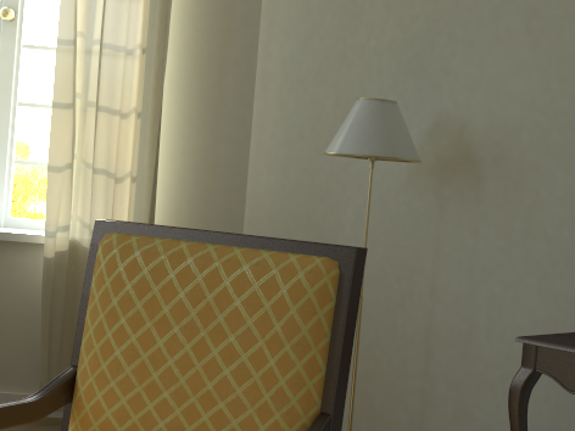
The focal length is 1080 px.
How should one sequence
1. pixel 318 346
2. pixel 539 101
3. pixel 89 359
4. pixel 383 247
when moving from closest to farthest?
pixel 318 346 < pixel 89 359 < pixel 539 101 < pixel 383 247

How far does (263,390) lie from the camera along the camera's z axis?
2.12 m

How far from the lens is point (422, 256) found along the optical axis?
440cm

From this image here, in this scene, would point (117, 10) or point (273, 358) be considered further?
point (117, 10)

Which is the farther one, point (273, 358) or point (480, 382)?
point (480, 382)

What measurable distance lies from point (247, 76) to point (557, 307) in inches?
79.7

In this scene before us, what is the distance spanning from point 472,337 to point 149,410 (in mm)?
2183

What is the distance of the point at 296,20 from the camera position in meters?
5.01

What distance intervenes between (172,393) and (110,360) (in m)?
0.18

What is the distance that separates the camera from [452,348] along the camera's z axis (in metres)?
4.26

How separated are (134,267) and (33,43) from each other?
3508 millimetres

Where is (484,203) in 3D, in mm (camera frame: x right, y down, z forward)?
(768, -45, 4172)

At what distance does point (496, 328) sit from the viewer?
4107mm

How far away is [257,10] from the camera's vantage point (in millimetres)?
5196

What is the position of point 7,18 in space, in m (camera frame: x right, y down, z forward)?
(-1.36, -0.96, 5.47)

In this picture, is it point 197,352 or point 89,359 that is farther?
point 89,359

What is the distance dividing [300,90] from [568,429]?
200 cm

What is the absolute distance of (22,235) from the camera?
523 centimetres

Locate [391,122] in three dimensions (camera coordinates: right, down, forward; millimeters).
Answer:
(396, -354, 4087)

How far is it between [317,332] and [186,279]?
0.32m

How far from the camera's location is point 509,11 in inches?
162

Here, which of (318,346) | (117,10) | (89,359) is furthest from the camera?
(117,10)

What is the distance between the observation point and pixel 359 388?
4.63 m
